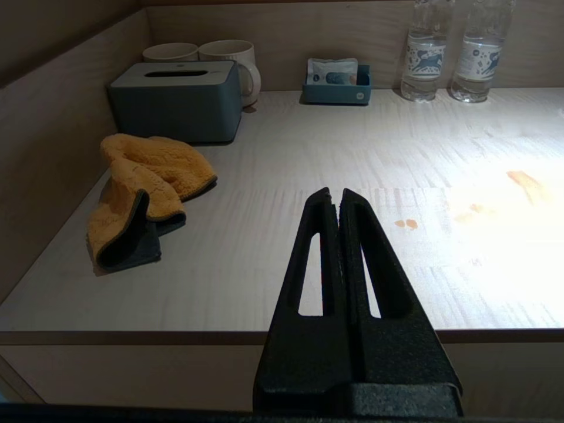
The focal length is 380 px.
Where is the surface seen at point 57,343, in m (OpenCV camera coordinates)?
(-0.190, 0.112, 0.329)

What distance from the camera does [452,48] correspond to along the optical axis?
2.066 ft

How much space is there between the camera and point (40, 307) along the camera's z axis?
340 millimetres

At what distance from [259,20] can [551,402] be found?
654mm

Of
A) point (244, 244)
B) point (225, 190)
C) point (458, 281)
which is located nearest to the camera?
point (458, 281)

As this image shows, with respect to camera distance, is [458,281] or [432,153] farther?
[432,153]

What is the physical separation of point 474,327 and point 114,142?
397 millimetres

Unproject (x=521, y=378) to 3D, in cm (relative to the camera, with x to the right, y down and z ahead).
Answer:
(22.0, 15.4, 33.5)

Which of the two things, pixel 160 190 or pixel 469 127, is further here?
pixel 469 127

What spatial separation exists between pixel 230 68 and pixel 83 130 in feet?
0.69

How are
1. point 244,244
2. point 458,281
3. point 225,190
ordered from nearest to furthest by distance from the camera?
point 458,281, point 244,244, point 225,190

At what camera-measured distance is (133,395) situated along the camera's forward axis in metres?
0.38

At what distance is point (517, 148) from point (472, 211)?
18.3 centimetres

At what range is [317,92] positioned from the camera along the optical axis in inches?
25.52

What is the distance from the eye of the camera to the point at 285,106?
0.66 meters

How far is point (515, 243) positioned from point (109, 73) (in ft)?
1.76

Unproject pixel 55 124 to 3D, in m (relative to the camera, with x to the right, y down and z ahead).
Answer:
(-0.242, -0.093, 0.419)

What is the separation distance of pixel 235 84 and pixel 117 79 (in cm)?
16.1

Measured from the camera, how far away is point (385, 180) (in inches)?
18.36

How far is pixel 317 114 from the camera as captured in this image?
628 millimetres

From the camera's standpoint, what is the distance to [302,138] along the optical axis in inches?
22.17

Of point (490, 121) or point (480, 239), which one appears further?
point (490, 121)

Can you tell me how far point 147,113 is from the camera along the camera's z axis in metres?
0.53
